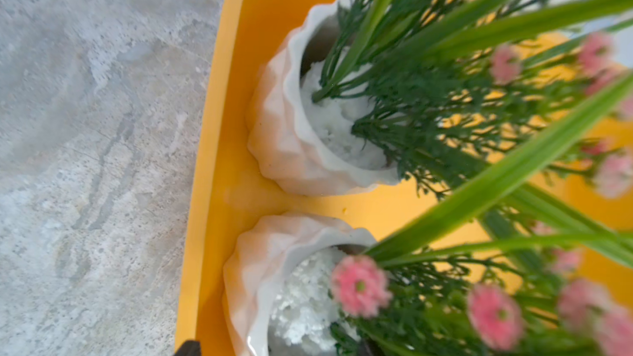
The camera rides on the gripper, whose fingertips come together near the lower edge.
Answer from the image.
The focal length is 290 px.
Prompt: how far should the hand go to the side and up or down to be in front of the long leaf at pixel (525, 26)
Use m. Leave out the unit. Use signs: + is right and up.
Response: 0.064, 0.088

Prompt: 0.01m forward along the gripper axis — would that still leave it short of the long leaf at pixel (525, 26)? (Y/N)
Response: Y

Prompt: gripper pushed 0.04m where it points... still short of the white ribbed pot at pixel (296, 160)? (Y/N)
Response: Y

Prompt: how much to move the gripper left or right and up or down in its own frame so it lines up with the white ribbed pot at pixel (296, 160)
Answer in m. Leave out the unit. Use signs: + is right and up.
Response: 0.008, 0.034

